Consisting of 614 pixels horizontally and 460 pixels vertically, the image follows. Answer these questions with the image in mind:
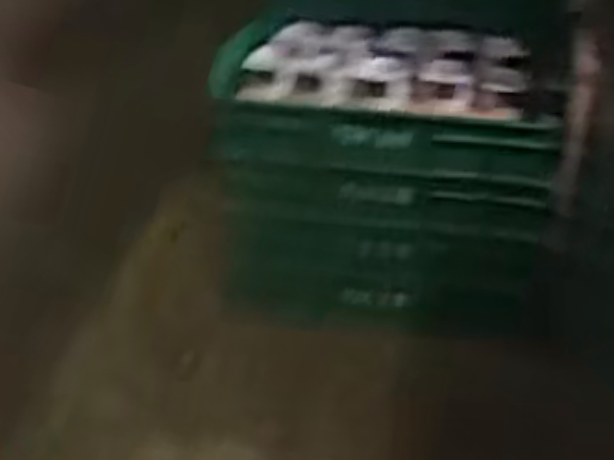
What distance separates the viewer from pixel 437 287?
1.815 m

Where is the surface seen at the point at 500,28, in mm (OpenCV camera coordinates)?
(284, -296, 1762)

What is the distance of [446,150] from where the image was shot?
164.0cm

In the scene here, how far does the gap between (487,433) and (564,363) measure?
170mm

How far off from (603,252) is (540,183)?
0.128m

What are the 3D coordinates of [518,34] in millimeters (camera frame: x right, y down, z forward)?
(301, -279, 1705)

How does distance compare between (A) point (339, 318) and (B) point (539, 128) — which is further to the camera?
(A) point (339, 318)

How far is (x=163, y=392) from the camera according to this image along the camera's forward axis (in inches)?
67.71

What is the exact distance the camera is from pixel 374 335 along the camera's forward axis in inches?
71.43

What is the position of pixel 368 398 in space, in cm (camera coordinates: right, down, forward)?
(8.9, 24.3, 173.7)

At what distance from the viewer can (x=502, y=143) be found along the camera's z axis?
1633 millimetres

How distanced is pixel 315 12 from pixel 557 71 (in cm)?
39.1

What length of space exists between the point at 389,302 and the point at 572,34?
0.486m

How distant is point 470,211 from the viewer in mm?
1705

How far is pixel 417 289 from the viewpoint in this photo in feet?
5.954

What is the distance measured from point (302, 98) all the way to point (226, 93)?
0.109 m

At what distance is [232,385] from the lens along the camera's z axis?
69.03 inches

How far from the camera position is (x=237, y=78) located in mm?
1723

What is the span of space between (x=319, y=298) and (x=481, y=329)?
26.2 centimetres

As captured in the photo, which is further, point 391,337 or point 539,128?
point 391,337
